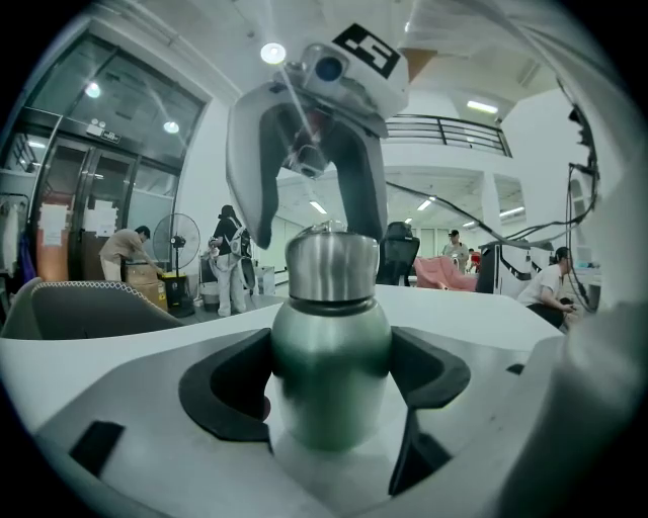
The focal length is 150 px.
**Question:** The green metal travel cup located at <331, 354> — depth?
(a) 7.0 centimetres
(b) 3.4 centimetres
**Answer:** (a)

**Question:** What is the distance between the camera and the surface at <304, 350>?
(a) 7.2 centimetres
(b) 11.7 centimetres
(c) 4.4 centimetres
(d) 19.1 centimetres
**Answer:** (a)

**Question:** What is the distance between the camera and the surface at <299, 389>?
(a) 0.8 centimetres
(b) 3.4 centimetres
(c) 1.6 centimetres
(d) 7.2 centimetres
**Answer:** (d)

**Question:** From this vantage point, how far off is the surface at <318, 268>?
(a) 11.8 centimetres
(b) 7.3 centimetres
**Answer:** (b)

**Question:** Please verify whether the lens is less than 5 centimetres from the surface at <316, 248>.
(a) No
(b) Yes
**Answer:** (a)

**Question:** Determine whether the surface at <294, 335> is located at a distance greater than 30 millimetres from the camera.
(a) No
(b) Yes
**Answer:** (b)

